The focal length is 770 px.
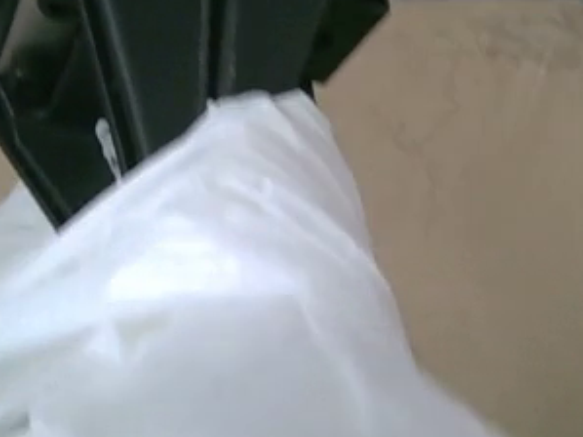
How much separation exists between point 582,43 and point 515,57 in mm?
82

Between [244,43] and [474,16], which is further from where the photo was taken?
[474,16]

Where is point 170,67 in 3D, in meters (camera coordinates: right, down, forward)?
(-0.017, -0.021, 0.115)

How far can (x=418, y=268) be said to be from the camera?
510mm

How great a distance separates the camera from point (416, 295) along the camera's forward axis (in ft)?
1.618

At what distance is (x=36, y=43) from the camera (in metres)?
0.142

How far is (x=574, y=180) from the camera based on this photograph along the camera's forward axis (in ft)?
1.937

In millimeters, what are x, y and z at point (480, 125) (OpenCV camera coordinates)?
(153, -74, 627)

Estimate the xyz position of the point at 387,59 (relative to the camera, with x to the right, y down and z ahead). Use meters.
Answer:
(0.083, -0.135, 0.679)

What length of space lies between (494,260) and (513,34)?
0.298 m

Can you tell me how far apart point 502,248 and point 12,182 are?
0.338 meters

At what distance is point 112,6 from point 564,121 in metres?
0.590

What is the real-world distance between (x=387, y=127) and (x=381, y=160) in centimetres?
4.1

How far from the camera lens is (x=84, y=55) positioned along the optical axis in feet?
0.461

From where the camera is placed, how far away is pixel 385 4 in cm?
16.7

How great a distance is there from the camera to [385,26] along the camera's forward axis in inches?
28.21

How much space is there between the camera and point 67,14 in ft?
0.441

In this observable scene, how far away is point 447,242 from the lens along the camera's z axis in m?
0.529

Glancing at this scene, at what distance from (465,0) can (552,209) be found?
0.935 ft
